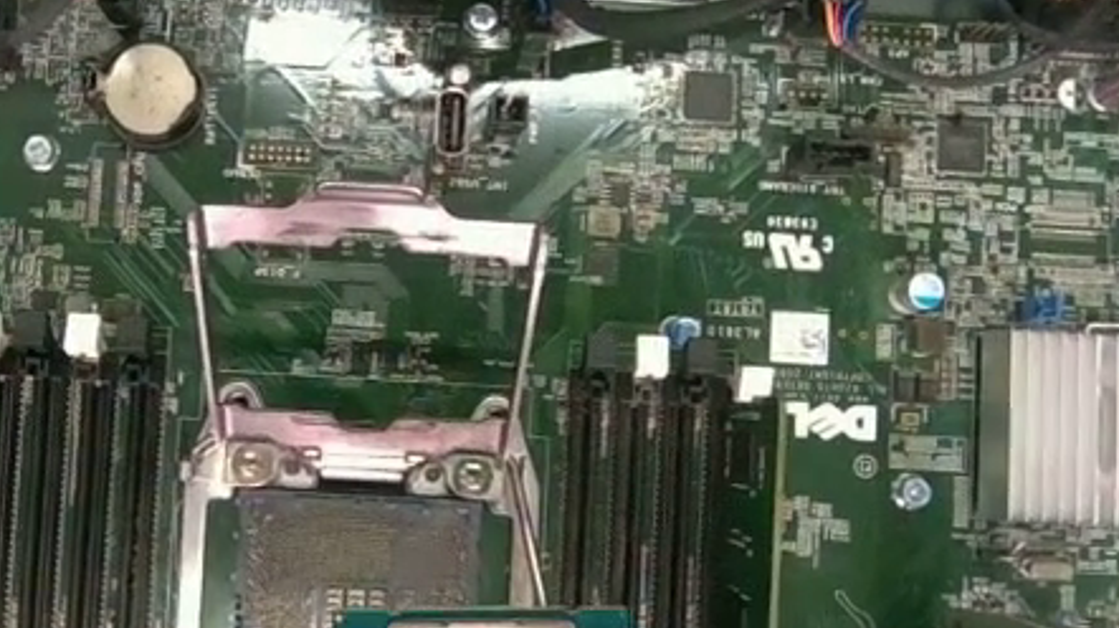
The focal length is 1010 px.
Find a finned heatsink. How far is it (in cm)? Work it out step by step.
Pixel: (1089, 414)
Edges: (1092, 330), (1092, 525)
Size in pixels = 525 - 330 = 195 px
Real size ≈ 4.2 cm
Depth = focal length × real size / size in pixels = 1010 × 4.2 / 195 = 21.8 cm
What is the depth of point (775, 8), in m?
0.225
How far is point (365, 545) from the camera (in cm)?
21.4
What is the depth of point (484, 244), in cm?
17.3
